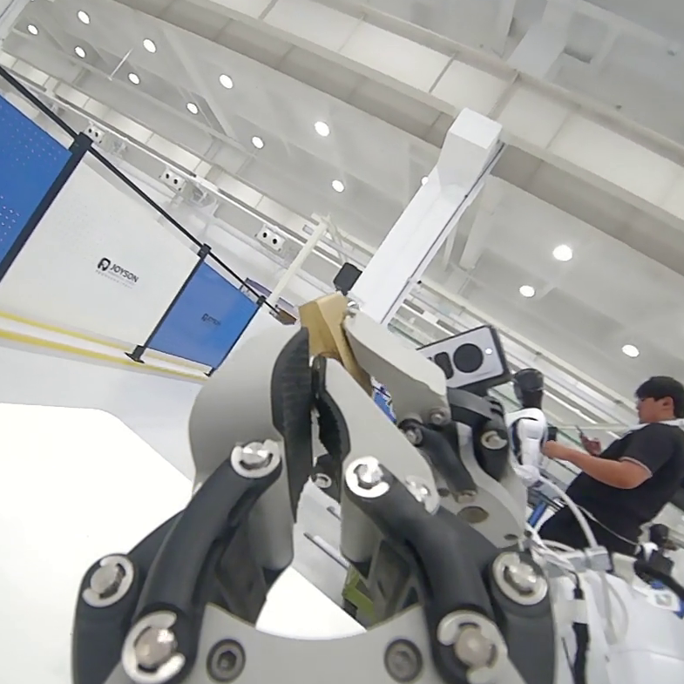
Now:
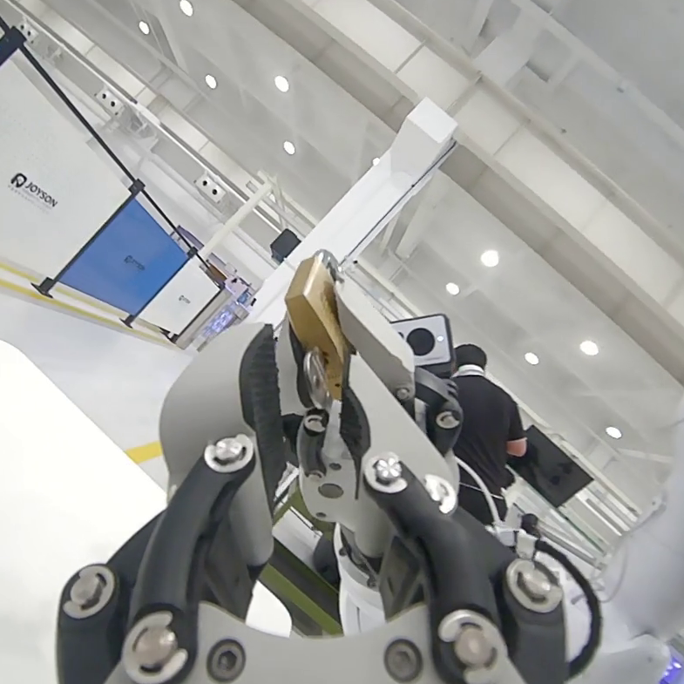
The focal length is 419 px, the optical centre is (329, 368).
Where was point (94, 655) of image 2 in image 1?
on the gripper
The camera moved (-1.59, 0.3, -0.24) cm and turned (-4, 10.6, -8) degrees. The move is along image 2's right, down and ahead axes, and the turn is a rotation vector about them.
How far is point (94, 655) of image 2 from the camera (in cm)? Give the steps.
In image 1: it moves with the camera, so can't triangulate
Depth by eye ≈ 7.1 cm
